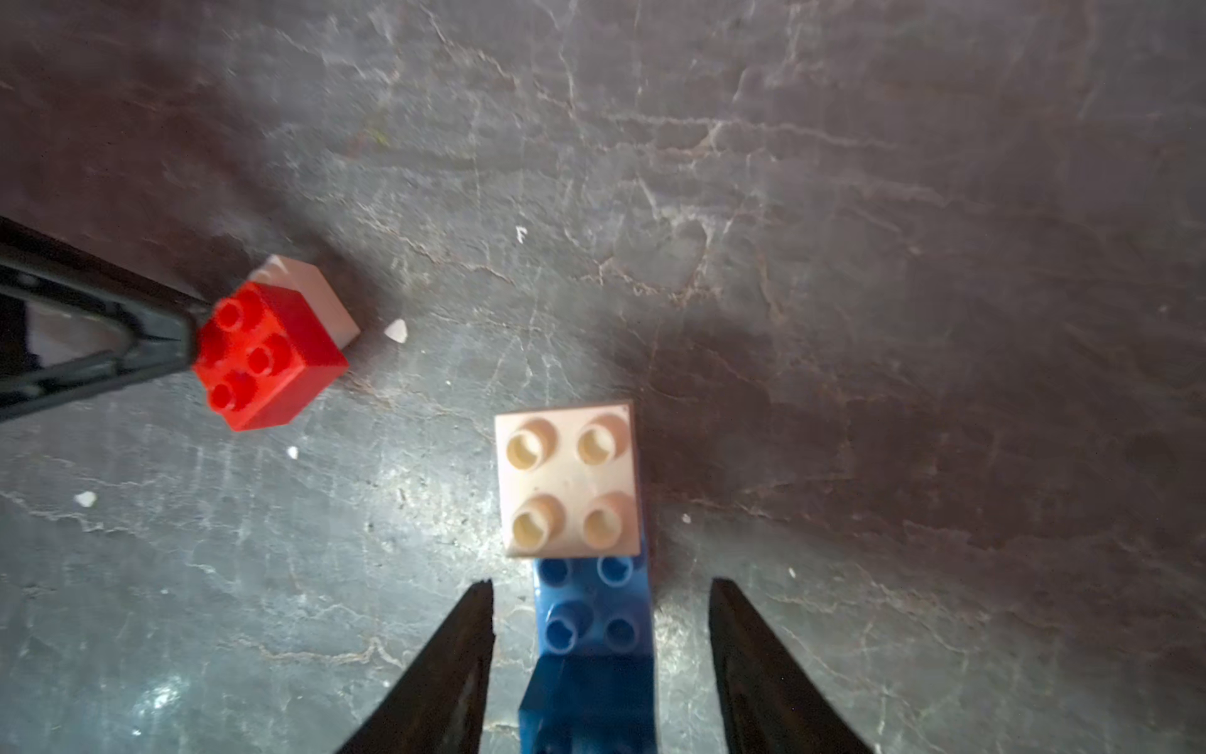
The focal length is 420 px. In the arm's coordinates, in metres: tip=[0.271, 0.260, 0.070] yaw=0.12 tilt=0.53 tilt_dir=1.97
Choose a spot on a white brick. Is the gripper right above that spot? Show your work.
White brick: pixel (567, 479)
Where the gripper would land: (606, 582)
Gap right in the image ≈ -0.008 m
Gap up in the image ≈ 0.028 m
Image right, in the arm's axes = (cos(yaw), sin(yaw)) = (cos(0.12), sin(0.12)) = (0.993, 0.120)
Image up, in the arm's axes = (-sin(yaw), cos(yaw)) = (-0.120, 0.993)
Move = gap right × image right + gap up × image up = -0.008 × (0.993, 0.120) + 0.028 × (-0.120, 0.993) = (-0.011, 0.027) m
Goal = tip + move = (0.271, 0.260) + (-0.011, 0.027) = (0.260, 0.287) m
Distance to move = √((-0.011)² + 0.027²) = 0.029 m
Lined up (within 0.02 m)? 0.029 ≥ 0.02, so no
